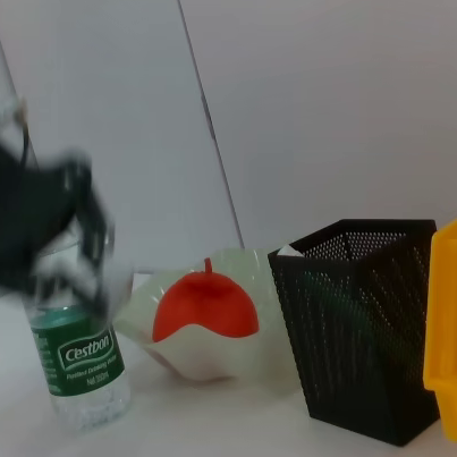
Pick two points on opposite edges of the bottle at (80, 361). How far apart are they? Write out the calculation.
Actual size ≈ 5.5 cm
Endpoints: (44, 372), (119, 351)
Apparent size = √((119 - 44)² + (372 - 351)²) = 78 px
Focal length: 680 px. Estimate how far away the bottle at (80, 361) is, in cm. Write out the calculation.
Depth = focal length · actual size / apparent size = 680 · 5.5 / 78 = 47.9 cm
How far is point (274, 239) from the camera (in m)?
0.716
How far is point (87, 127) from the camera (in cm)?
90.5
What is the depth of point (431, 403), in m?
0.390
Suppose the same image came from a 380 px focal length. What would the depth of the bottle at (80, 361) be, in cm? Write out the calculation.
Depth = focal length · actual size / apparent size = 380 · 5.5 / 78 = 26.8 cm
